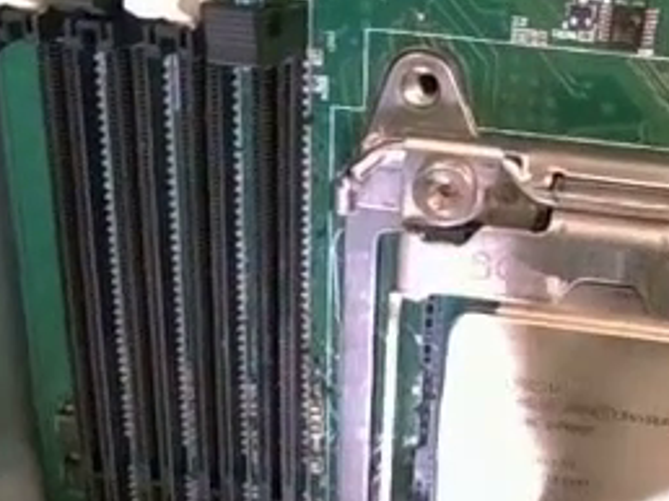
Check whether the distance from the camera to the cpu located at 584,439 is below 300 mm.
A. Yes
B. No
A. Yes
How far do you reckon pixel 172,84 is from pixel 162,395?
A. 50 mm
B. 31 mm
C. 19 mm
A. 50 mm
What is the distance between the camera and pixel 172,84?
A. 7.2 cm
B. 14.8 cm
B. 14.8 cm
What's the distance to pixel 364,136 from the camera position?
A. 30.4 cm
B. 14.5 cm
B. 14.5 cm
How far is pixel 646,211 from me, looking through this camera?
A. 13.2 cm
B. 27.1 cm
A. 13.2 cm
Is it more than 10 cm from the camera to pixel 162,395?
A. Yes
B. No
A. Yes
